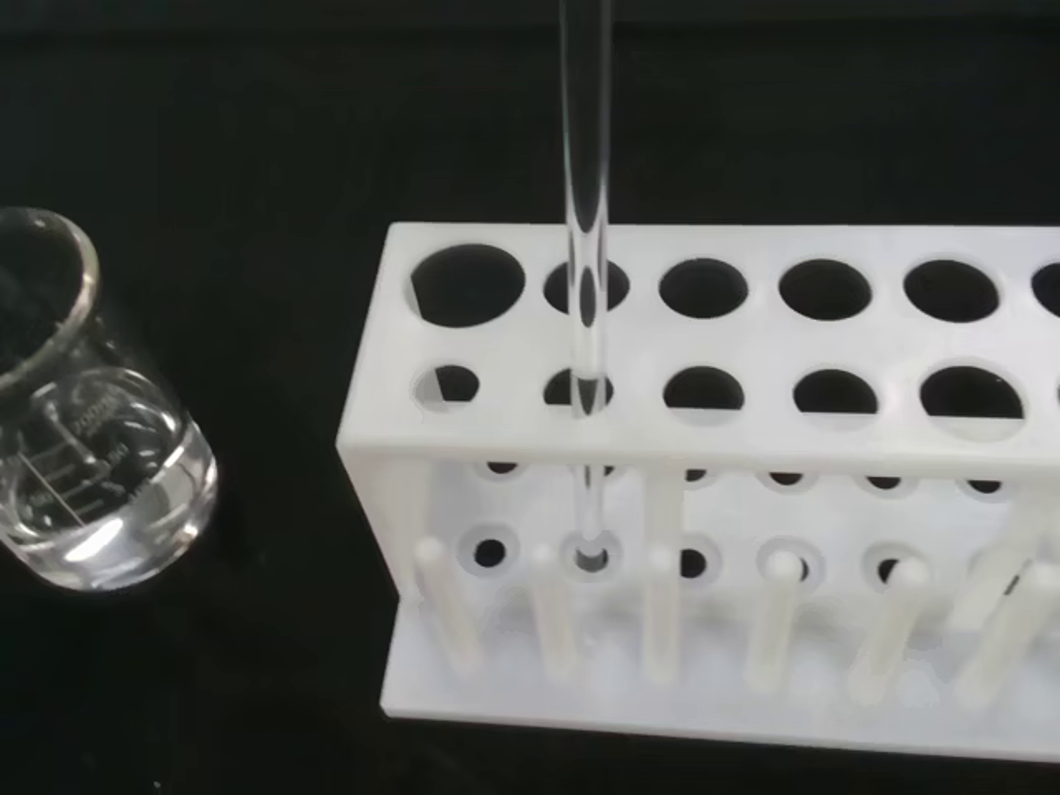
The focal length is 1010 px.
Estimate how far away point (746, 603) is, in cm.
28.5
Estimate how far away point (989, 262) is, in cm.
24.2
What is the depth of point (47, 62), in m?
0.472
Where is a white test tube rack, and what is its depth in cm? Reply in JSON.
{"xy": [380, 414], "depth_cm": 23.0}
